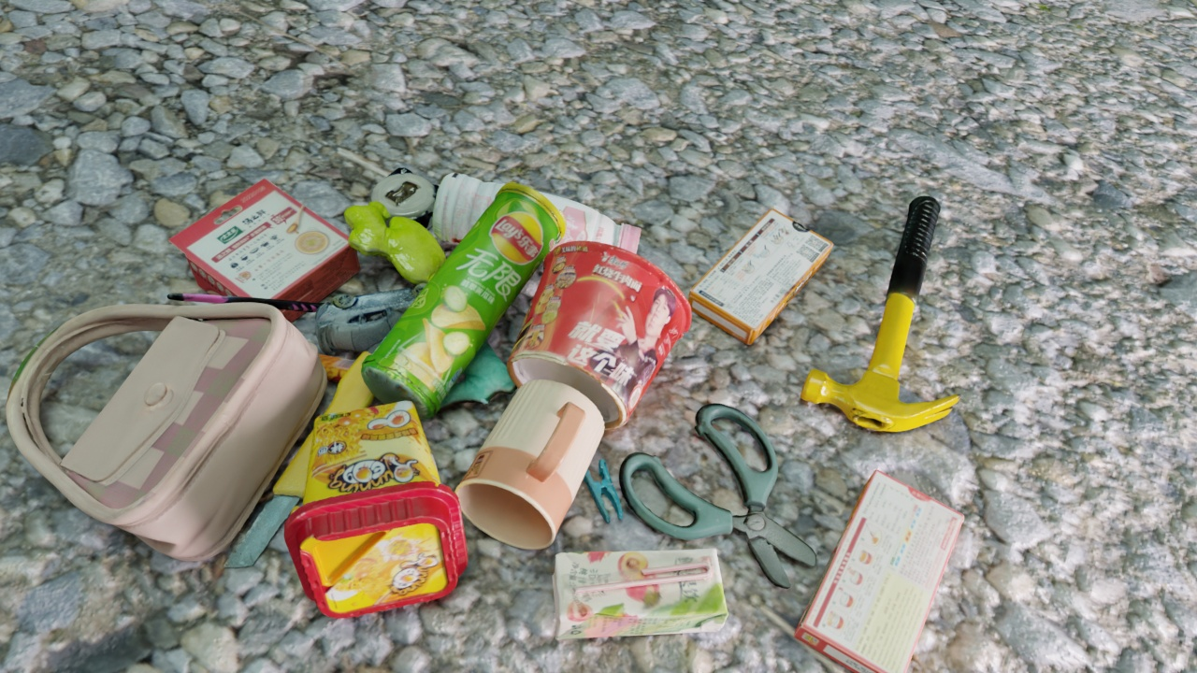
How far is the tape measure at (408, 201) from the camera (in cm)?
86.3
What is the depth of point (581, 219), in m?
0.801
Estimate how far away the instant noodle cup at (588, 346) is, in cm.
71.2
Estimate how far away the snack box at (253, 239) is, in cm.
80.1
